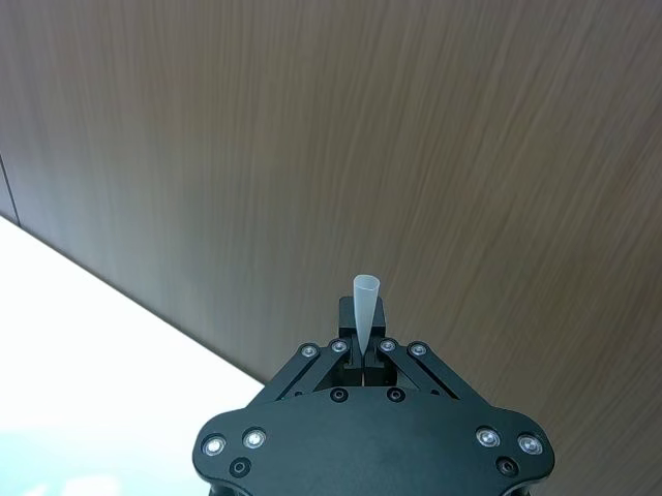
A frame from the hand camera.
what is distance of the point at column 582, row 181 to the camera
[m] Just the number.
0.224
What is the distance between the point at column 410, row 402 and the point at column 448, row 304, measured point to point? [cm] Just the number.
17.8
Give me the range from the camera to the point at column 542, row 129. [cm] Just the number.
22.5
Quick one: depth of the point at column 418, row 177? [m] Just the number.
0.270
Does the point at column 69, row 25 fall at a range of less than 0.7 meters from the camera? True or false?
true
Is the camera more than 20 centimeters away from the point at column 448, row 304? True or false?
true
